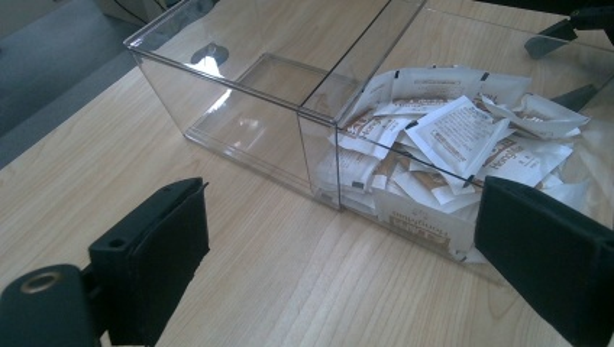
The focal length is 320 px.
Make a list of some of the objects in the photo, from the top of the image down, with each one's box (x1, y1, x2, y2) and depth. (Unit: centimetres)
- clear plastic box: [126, 0, 614, 260]; 36.1 cm
- white paper packet: [391, 68, 485, 103]; 25.4 cm
- white paper packet: [350, 71, 395, 117]; 25.7 cm
- white paper packet: [479, 72, 531, 107]; 24.4 cm
- white paper packet: [405, 97, 510, 194]; 20.5 cm
- white paper packet: [374, 98, 450, 119]; 24.6 cm
- white paper packet: [337, 113, 411, 160]; 23.3 cm
- white paper packet: [395, 132, 417, 149]; 23.3 cm
- white paper packet: [475, 136, 572, 187]; 20.2 cm
- white paper packet: [316, 147, 379, 192]; 22.8 cm
- white paper packet: [405, 147, 439, 174]; 20.7 cm
- white paper packet: [372, 152, 398, 189]; 22.8 cm
- white paper packet: [411, 171, 481, 208]; 21.0 cm
- white paper packet: [394, 172, 481, 214]; 22.7 cm
- white paper packet: [536, 172, 563, 189]; 19.6 cm
- white paper packet: [542, 181, 588, 213]; 18.2 cm
- white paper packet: [342, 191, 377, 215]; 23.6 cm
- white paper packet: [450, 201, 479, 224]; 20.6 cm
- white paper packet: [459, 246, 488, 263]; 21.5 cm

